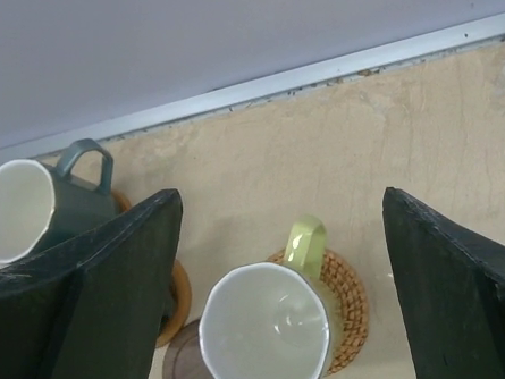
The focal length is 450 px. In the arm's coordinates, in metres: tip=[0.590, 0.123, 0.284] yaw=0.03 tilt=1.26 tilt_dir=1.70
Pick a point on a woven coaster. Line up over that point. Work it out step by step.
Woven coaster: pixel (338, 275)
Where the gripper would land: (370, 271)
Offset right in the picture ~ -0.027 m
Offset up in the picture ~ -0.003 m
Picture right, in the arm's axes = (cos(yaw), sin(yaw)) = (cos(0.03), sin(0.03)) = (1.000, 0.030)
Picture up, in the arm's axes = (-sin(yaw), cos(yaw)) = (-0.030, 1.000)
Move = offset right * picture right + offset up * picture up = -0.027 * (1.000, 0.030) + (-0.003) * (-0.030, 1.000) = (-0.027, -0.004) m
Target = tip + move = (0.590, 0.123) + (-0.027, -0.004) = (0.563, 0.119) m
Distance to move = sqrt((-0.027)**2 + (-0.004)**2) = 0.027 m
Already lined up (within 0.02 m)? 0.027 >= 0.02, so no
